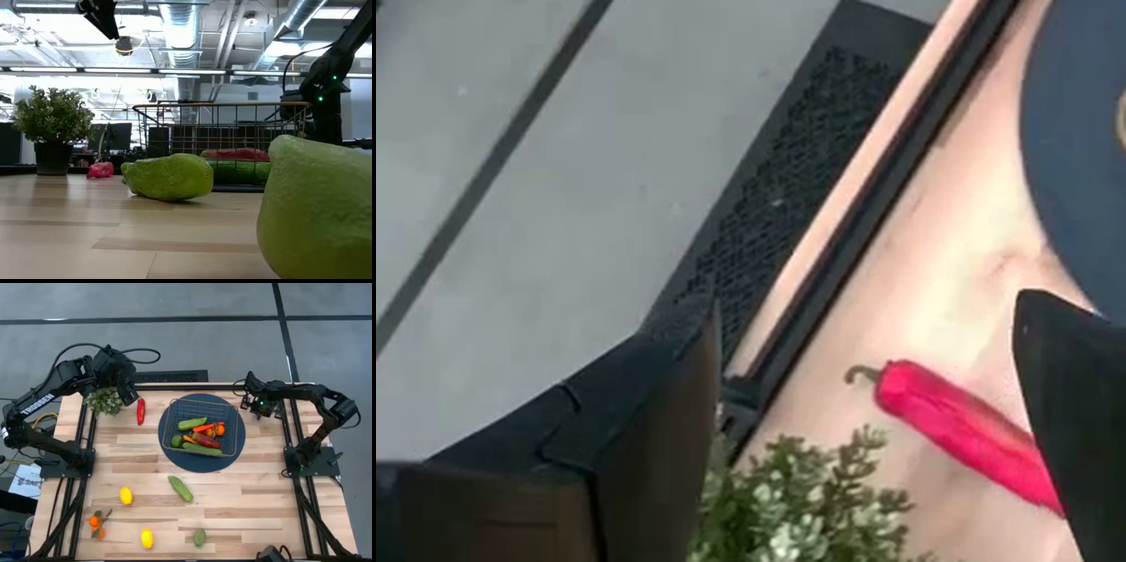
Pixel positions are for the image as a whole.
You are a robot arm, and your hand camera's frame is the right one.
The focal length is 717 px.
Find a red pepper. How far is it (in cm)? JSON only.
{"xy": [970, 433], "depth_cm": 38.2}
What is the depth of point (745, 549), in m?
0.280
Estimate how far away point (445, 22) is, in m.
2.171
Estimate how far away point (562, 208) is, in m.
1.732
